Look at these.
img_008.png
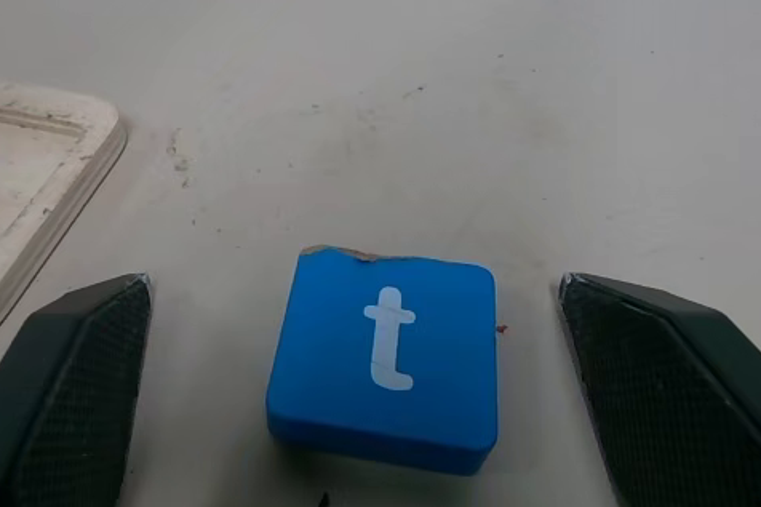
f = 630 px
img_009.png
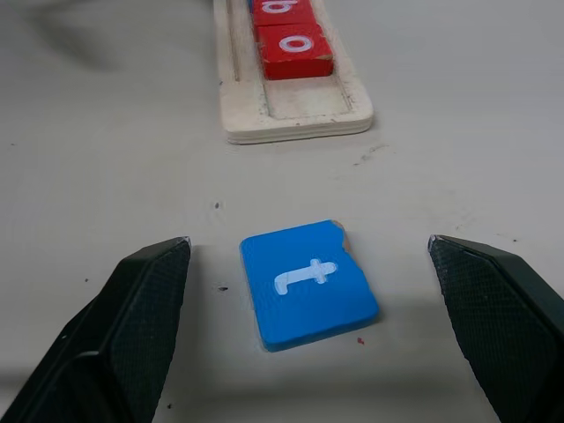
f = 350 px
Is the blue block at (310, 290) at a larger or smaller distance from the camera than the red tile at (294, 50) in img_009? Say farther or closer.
closer
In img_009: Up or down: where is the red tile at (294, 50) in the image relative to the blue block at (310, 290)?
up
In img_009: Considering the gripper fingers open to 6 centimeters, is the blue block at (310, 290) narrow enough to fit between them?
Yep.
